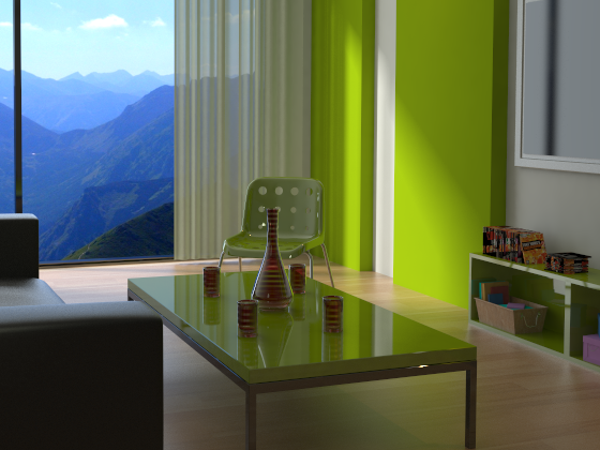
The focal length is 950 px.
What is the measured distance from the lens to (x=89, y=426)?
7.53 feet

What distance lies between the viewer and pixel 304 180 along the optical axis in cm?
534

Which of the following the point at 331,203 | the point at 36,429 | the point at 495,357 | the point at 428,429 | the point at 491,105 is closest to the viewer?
the point at 36,429

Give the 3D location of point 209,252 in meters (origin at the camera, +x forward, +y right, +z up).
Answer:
(7.12, -0.68, -0.20)

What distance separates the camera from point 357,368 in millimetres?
3050

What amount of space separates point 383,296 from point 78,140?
7.94m

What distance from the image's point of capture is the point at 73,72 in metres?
12.7

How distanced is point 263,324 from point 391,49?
3366 mm

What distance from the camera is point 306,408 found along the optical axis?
366 centimetres

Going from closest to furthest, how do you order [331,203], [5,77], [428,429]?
[428,429], [331,203], [5,77]

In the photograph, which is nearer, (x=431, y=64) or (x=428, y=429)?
(x=428, y=429)

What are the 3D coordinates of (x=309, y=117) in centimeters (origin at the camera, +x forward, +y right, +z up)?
(746, 7, 85)

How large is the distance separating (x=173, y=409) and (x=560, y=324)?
217cm

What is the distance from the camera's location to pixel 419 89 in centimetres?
589

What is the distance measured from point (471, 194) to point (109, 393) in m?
3.46

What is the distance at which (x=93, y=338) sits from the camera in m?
2.28

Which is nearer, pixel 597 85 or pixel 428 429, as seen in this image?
pixel 428 429

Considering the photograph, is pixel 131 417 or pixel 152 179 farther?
pixel 152 179

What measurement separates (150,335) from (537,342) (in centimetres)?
278

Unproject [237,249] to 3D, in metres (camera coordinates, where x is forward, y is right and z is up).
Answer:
(4.98, -0.33, -0.12)

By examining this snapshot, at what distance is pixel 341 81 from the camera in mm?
6922

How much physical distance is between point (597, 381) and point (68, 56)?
1008 centimetres

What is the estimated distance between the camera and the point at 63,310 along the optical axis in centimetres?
236
